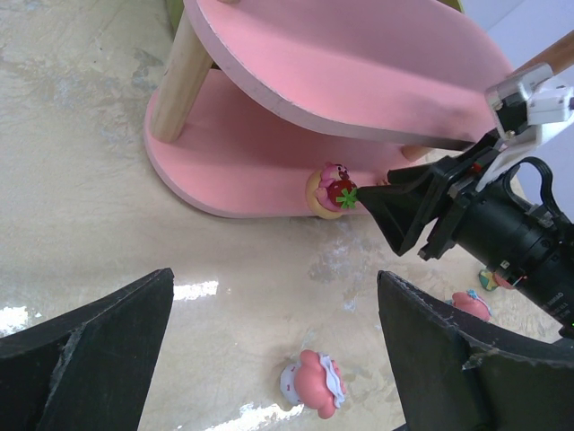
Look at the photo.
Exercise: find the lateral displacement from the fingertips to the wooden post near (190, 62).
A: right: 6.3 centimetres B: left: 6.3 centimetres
B
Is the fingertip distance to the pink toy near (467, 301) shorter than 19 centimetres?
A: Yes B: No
B
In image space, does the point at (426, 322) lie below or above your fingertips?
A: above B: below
B
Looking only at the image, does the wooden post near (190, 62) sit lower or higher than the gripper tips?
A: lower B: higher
B
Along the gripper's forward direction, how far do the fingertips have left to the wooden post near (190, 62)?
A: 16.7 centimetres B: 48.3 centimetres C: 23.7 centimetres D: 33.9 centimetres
A
